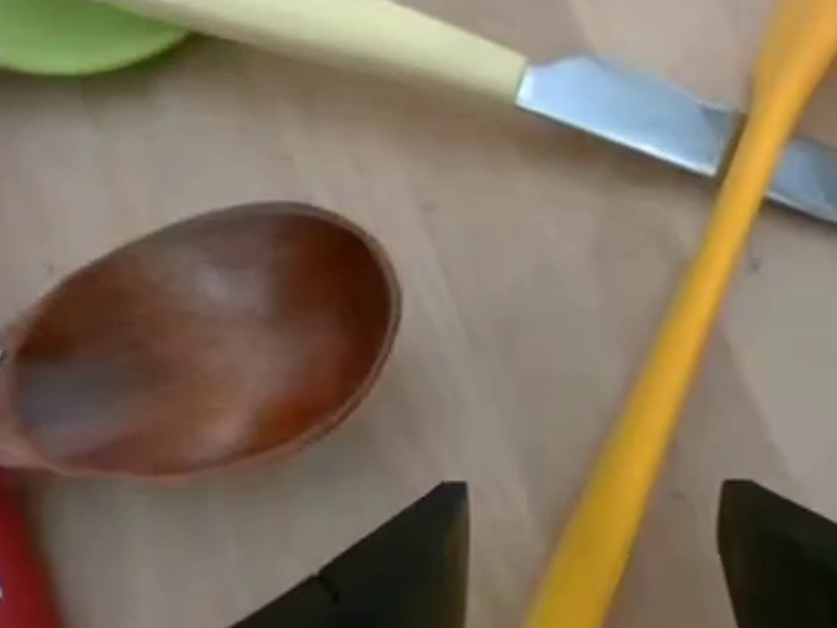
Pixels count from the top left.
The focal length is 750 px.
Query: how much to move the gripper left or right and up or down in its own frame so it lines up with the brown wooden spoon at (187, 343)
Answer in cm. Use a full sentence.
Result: The alignment correction needed for the brown wooden spoon at (187, 343) in the tool frame is 6.3 centimetres left and 2.1 centimetres up.
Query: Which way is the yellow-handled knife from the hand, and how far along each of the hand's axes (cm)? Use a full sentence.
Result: Measured from the fingertips in the gripper frame, the yellow-handled knife lies 2.0 centimetres left, 6.5 centimetres up and 6.0 centimetres forward.
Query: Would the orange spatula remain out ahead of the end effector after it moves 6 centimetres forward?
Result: No
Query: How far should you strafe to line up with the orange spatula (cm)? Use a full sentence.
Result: I need to move sideways to line up with the orange spatula, and the move is 1.6 centimetres right.
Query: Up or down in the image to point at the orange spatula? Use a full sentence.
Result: To be aimed dead at the orange spatula, I should move in my camera view up.
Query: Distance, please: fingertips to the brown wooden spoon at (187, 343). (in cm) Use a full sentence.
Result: Distance from the claw tips to the brown wooden spoon is estimated at 6.9 centimetres.
